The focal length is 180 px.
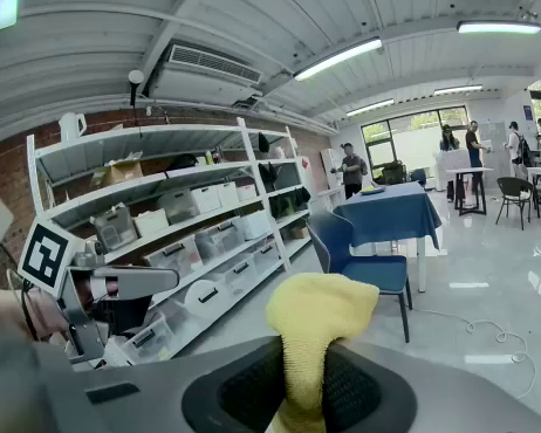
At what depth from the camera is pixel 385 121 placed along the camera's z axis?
4737 mm

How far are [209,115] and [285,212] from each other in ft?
6.362

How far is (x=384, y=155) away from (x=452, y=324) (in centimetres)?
582.4

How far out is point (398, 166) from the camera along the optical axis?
3.746m

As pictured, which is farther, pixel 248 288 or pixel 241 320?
pixel 248 288

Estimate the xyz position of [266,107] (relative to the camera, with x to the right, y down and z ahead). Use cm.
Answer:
(-12.5, -201.0, 310.7)

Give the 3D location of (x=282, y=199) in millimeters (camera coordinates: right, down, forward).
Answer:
(169, -241, 2505)

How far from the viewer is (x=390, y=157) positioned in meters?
4.937

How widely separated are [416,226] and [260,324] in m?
1.482

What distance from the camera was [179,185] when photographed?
75.42 inches

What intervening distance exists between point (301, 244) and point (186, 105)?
261.9cm

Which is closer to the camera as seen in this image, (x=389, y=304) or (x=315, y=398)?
(x=315, y=398)

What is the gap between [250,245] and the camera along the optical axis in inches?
76.39

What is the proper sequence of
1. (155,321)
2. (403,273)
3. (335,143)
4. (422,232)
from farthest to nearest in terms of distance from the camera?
(335,143) → (155,321) → (422,232) → (403,273)

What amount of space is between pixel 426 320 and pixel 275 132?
9.586 feet

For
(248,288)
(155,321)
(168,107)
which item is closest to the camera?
(155,321)

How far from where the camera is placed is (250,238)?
6.350 ft

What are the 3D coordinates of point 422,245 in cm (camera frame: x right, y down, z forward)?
(105.6, 16.6, 95.4)

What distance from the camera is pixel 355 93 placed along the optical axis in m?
3.703

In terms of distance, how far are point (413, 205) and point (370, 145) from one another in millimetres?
5473

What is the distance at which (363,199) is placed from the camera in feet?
3.976

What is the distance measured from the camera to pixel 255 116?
10.706ft

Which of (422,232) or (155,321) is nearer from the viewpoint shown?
(422,232)
